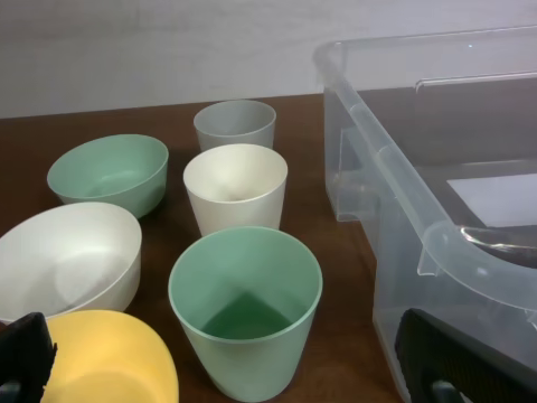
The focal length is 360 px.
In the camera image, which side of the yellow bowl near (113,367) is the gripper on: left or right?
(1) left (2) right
(2)
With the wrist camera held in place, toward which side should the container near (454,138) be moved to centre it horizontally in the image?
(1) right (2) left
(2)
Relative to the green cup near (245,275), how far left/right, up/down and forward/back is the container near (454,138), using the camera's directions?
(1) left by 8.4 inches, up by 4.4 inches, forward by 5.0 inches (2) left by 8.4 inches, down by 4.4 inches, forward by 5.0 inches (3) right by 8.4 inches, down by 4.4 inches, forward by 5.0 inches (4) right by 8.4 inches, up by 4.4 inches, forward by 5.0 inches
(4)
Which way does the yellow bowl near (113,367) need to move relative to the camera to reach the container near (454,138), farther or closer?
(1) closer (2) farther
(2)
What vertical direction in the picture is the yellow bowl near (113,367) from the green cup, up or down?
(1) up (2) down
(2)
